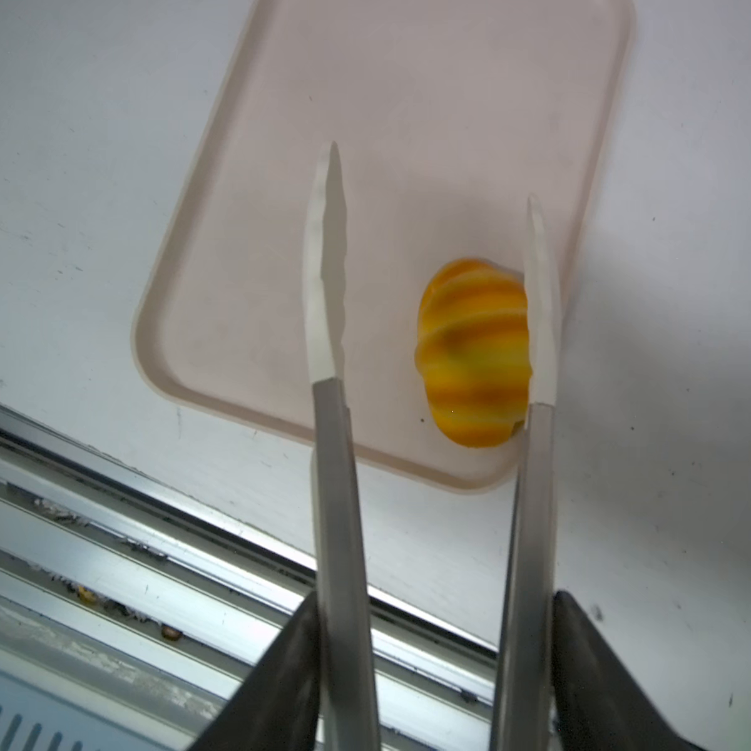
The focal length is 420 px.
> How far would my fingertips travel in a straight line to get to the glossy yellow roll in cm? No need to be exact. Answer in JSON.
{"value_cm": 12}
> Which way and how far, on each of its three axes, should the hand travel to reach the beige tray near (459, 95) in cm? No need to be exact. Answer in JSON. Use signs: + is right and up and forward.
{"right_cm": 1, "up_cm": 11, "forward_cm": 24}
